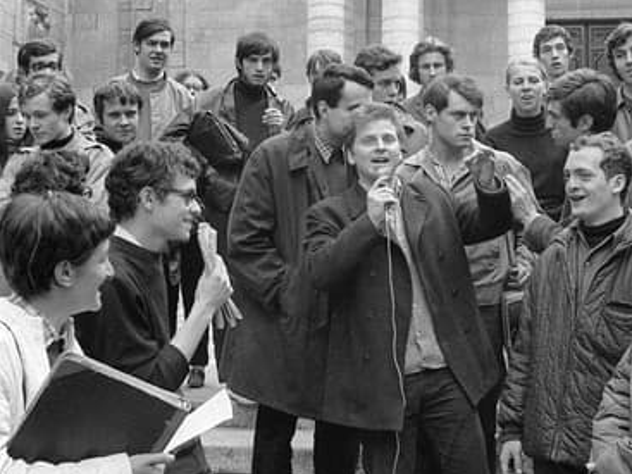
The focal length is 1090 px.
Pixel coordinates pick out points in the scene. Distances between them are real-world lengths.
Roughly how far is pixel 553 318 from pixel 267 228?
161 cm

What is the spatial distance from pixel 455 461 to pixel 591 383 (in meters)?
0.82

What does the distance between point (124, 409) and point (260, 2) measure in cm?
2570

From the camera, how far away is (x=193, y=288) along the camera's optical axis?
7.45 metres

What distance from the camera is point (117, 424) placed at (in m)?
2.84

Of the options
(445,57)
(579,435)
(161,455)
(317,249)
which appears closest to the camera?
(161,455)

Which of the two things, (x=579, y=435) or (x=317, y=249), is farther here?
(x=317, y=249)

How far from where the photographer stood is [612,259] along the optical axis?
177 inches

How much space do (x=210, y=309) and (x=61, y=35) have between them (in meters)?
25.7

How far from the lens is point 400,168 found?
17.1ft

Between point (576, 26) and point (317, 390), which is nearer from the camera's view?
point (317, 390)

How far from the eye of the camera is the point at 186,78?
34.8 ft

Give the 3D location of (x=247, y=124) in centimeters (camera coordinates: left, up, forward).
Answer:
(49, 80, 782)

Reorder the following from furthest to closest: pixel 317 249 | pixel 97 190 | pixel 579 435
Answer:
pixel 97 190, pixel 317 249, pixel 579 435

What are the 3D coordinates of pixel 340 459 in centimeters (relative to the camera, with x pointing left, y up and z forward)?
(-12, -110, 550)

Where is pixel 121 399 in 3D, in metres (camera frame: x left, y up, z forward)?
(0.48, -0.40, 2.76)

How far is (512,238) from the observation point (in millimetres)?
6255

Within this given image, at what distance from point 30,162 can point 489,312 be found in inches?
102

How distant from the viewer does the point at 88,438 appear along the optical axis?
2819 millimetres

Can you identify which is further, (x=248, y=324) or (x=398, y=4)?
(x=398, y=4)

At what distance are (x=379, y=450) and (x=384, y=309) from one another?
643 mm

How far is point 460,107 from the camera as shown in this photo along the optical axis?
5.35m

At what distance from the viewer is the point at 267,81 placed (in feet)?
25.6
